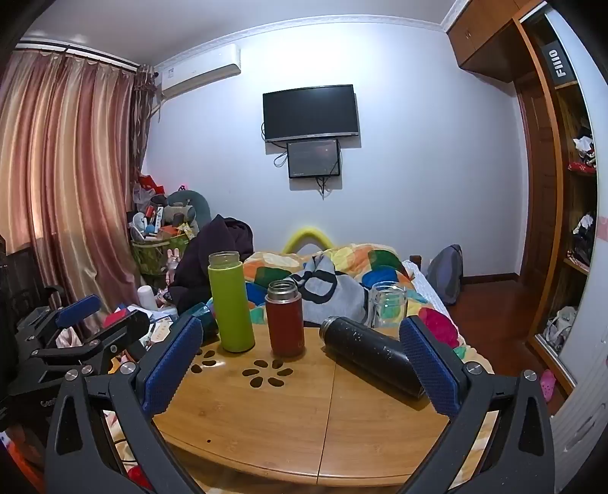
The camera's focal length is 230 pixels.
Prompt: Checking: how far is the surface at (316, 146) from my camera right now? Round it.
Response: 1.7 metres

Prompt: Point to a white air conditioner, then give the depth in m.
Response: (202, 70), 1.5 metres

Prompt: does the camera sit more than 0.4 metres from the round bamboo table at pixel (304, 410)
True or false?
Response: false

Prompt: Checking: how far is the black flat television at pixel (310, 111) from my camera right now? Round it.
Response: 1.6 metres

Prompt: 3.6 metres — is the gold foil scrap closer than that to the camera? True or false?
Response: gold foil scrap not found

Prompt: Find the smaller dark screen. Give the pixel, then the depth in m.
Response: (314, 159), 1.7 metres

